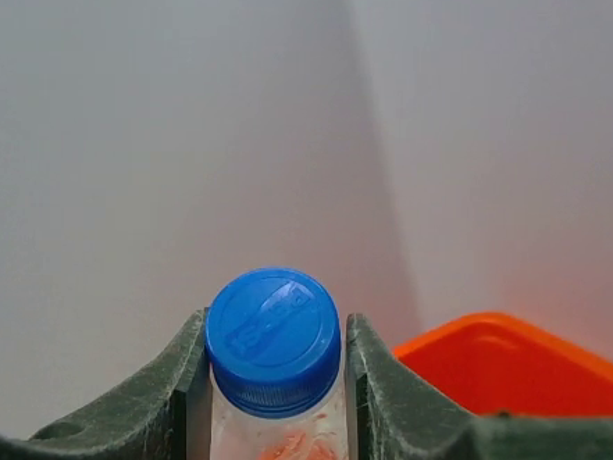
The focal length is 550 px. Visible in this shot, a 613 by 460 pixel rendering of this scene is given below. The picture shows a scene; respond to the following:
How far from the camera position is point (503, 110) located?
1.669ft

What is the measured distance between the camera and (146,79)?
53.8 cm

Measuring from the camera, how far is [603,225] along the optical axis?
0.453m

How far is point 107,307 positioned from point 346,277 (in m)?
0.285

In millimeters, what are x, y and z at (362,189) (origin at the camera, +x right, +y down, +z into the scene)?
(68, -49, 667)

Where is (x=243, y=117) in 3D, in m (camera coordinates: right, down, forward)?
(-0.067, -0.120, 0.591)

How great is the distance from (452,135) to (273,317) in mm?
477

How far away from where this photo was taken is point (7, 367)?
1.767ft

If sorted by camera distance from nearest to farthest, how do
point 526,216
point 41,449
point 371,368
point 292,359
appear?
point 41,449 → point 371,368 → point 292,359 → point 526,216

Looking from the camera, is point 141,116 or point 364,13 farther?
point 364,13

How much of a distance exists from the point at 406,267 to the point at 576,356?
26.2 cm

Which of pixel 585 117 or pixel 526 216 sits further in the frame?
pixel 526 216

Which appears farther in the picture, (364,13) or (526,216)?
(364,13)

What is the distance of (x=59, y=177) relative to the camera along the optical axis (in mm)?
529

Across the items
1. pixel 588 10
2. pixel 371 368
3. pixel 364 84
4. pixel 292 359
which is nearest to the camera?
pixel 371 368

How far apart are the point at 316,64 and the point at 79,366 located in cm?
41.3

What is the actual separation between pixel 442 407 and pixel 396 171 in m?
0.572

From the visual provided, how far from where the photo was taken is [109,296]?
1.864 ft

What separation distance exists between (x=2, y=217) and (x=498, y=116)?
0.477 metres

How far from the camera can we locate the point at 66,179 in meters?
0.532

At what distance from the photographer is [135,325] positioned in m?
0.586

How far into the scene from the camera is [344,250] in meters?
0.674

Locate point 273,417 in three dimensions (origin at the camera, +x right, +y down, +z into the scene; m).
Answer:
(-0.008, 0.046, 0.132)
